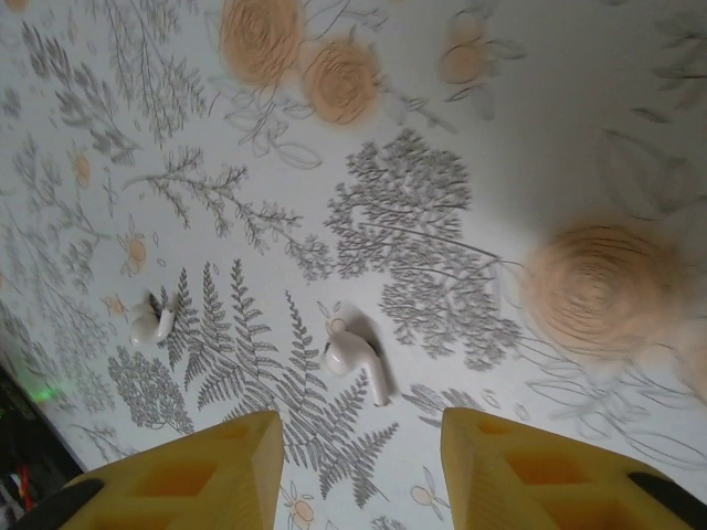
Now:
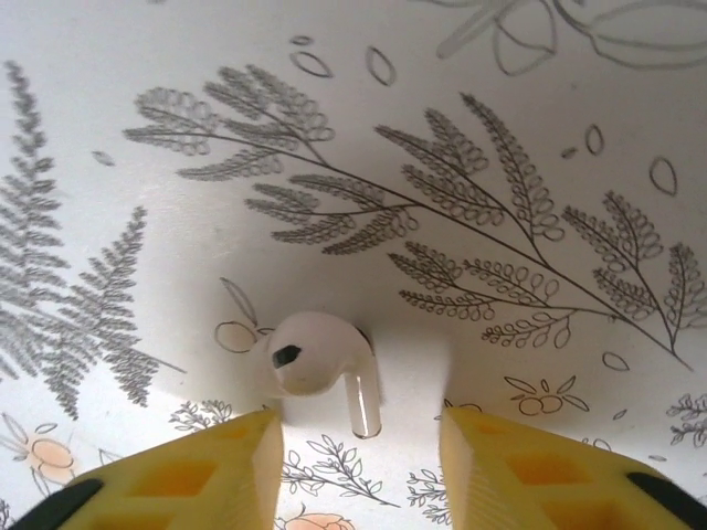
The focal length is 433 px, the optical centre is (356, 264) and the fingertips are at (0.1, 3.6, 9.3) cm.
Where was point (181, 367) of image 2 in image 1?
[388, 498]
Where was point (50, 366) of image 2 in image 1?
[324, 469]
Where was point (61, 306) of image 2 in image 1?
[342, 446]
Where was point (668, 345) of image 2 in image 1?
out of view
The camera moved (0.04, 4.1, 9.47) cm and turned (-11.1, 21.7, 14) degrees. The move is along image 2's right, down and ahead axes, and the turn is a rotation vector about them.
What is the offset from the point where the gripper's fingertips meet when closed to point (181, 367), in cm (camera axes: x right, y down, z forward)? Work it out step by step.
Same point in image 1: (388, 498)
Lens distortion: small
Without the rotation = (388, 498) rotated by (11.1, -21.7, -14) degrees = (269, 408)
Parallax in x = 269 - 181 = 88 px
Pixels from centre = 269 - 356 = -87 px
Depth = (focal length · move right - pixels from centre · move ahead) / parallax = (433 · 0.04 - (-87) · 9.47) / 88 = (17.32 - (-823.89)) / 88 = 841.21 / 88 = 9.6 cm
Right of the camera = (x - centre x) · depth / focal length = (181 - 356) · 9.6 / 433 = -3.9 cm
Down from the camera = (y - centre y) · depth / focal length = (367 - 264) · 9.6 / 433 = 2.3 cm
From the fingertips = (right, down, depth) - fingertips = (-3.9, 2.3, 9.6) - (0.1, 3.6, 9.3) = (-4.0, -1.3, 0.3) cm
Is that point where the fingertips would close? maybe
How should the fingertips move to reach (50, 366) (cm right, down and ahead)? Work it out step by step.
Same point in image 1: (324, 469)
Lens distortion: small
Without the rotation = (324, 469) rotated by (11.1, -21.7, -14) degrees = (200, 408)
Parallax in x = 200 - 50 = 150 px
Pixels from centre = 200 - 356 = -156 px
Depth = (focal length · move right - pixels from centre · move ahead) / parallax = (433 · 0.04 - (-156) · 9.47) / 150 = (17.32 - (-1477.32)) / 150 = 1494.64 / 150 = 10.0 cm
Right of the camera = (x - centre x) · depth / focal length = (50 - 356) · 10.0 / 433 = -7.1 cm
Down from the camera = (y - centre y) · depth / focal length = (366 - 264) · 10.0 / 433 = 2.4 cm
From the fingertips = (right, down, depth) - fingertips = (-7.1, 2.4, 10.0) - (0.1, 3.6, 9.3) = (-7.2, -1.2, 0.7) cm
Is that point where the fingertips would close? no
